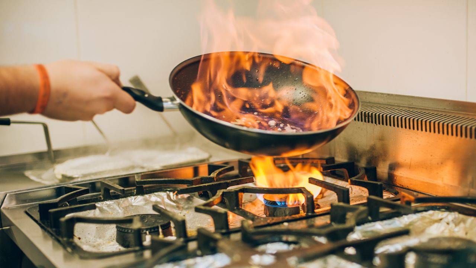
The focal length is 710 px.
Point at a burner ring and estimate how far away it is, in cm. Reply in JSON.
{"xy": [145, 229], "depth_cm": 102.6}
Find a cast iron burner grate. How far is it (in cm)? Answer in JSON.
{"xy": [198, 188], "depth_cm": 115.7}
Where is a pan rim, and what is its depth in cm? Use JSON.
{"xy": [256, 130], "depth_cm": 100.6}
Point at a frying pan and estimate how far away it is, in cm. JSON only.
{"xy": [238, 131], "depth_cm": 100.7}
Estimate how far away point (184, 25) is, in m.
1.641
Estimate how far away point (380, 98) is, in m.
1.311
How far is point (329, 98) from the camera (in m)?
1.166
